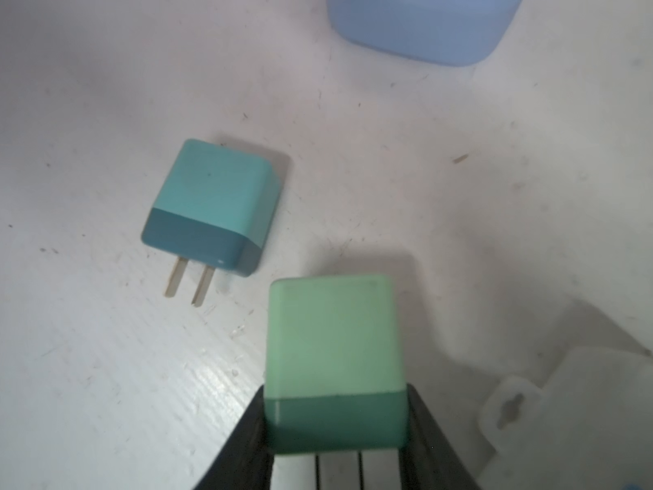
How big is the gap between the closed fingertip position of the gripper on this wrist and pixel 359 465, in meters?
0.035

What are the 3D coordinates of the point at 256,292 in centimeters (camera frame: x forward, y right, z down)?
(12.6, -3.1, 2.0)

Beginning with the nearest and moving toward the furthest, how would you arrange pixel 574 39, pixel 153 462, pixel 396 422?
pixel 396 422 → pixel 153 462 → pixel 574 39

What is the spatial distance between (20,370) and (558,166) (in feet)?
0.859

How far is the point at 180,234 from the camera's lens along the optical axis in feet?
0.350

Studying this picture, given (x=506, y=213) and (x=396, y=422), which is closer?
(x=396, y=422)

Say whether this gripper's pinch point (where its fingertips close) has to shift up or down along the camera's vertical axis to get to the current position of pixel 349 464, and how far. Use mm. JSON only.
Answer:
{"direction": "down", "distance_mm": 31}

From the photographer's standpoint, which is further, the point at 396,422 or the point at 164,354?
the point at 164,354

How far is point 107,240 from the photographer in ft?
0.451

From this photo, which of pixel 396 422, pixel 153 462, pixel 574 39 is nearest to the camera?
pixel 396 422

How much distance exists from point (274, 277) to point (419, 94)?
4.48 inches

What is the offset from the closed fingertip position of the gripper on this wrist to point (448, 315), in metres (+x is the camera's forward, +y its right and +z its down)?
(0.021, 0.050, -0.021)

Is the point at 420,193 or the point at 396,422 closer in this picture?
the point at 396,422

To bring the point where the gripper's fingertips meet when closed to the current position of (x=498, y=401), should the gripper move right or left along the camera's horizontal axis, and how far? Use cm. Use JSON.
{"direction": "right", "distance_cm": 6.5}

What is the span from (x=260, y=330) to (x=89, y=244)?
9.5cm

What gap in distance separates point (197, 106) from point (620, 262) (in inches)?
8.48

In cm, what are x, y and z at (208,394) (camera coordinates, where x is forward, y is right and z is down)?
(11.9, -5.0, 5.9)

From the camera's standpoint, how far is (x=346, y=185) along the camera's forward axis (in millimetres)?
133

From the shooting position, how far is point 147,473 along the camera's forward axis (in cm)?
11.5

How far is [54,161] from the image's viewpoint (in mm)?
150

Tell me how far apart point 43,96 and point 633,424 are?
0.955 feet

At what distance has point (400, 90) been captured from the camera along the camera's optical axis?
0.464 feet

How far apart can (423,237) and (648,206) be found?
10.4cm

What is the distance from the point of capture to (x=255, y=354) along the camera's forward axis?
121mm

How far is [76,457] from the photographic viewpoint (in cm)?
11.9

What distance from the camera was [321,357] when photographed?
0.081m

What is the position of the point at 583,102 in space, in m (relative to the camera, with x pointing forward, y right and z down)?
(0.132, 0.130, -0.067)
